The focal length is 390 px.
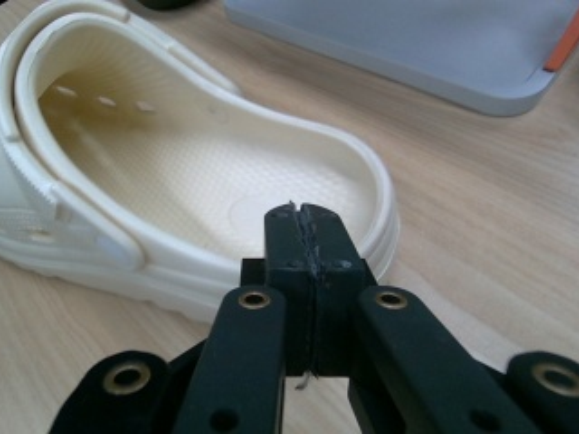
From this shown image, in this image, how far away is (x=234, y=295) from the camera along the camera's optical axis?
7.4 centimetres

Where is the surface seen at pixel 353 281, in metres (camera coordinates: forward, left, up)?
(0.079, -0.013, -0.013)

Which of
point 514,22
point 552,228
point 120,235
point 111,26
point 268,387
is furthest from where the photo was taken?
point 514,22

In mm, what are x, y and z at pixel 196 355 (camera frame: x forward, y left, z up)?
(68, 16, -24)

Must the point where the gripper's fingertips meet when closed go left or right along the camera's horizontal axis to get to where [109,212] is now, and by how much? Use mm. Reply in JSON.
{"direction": "left", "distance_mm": 65}

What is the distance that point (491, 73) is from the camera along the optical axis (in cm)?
22.1

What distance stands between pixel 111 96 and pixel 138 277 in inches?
3.73

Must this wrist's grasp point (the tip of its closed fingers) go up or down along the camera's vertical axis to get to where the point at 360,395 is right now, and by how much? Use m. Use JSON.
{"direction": "down", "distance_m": 0.026}

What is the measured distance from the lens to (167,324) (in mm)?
181

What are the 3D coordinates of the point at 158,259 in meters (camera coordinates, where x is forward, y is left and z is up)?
(0.139, 0.047, -0.015)

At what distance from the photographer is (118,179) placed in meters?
0.20

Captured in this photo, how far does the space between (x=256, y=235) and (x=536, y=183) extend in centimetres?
13.7

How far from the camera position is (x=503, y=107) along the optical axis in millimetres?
214

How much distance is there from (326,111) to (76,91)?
0.454ft

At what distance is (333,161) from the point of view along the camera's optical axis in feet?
0.55

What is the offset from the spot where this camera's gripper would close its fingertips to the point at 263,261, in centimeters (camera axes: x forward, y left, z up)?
(-1.9, 0.9, -0.4)

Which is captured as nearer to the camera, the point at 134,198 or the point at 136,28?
the point at 136,28

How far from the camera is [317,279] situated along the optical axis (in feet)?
0.26

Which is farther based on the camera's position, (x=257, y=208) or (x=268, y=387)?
(x=257, y=208)

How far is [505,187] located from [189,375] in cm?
18.3

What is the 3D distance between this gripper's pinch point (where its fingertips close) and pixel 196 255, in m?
0.04

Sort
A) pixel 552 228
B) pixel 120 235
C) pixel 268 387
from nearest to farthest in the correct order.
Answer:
pixel 268 387, pixel 120 235, pixel 552 228

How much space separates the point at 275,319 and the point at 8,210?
0.17 meters

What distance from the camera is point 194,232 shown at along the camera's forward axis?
7.23 inches

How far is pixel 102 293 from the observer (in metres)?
0.19

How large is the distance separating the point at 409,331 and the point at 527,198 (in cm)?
16.0

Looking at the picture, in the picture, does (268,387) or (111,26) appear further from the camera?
(111,26)
